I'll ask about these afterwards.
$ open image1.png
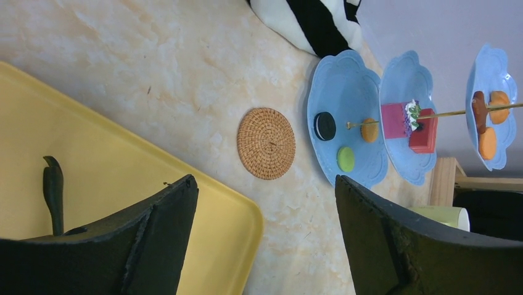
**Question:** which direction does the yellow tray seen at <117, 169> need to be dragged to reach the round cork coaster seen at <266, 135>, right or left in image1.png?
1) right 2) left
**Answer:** 1)

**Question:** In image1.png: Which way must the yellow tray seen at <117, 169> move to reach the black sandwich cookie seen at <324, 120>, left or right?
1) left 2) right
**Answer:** 2)

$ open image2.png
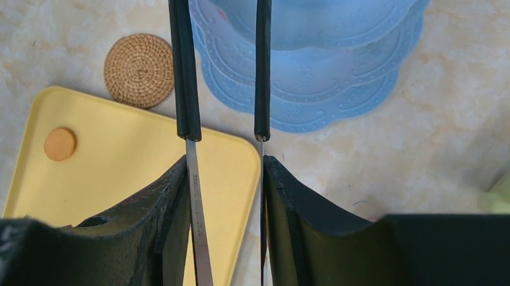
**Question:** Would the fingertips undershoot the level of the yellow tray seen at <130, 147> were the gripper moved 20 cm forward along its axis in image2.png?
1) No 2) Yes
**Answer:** 1)

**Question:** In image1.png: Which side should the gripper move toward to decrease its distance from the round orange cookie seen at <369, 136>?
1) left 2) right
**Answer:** 2)

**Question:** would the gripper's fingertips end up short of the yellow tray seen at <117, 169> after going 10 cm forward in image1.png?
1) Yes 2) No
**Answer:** 2)

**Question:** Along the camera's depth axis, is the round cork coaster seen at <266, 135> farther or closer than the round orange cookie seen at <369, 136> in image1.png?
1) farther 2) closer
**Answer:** 2)

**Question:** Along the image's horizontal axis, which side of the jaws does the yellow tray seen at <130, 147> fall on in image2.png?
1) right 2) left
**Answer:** 2)

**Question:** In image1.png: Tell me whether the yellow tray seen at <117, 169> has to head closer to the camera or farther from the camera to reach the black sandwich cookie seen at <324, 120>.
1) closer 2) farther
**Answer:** 2)

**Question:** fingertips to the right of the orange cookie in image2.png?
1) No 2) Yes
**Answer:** 2)

